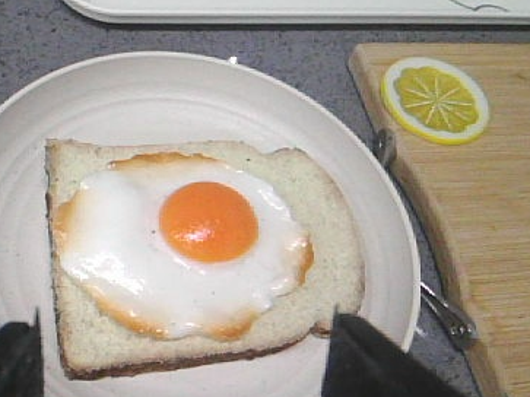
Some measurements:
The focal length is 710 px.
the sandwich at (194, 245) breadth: 135 mm
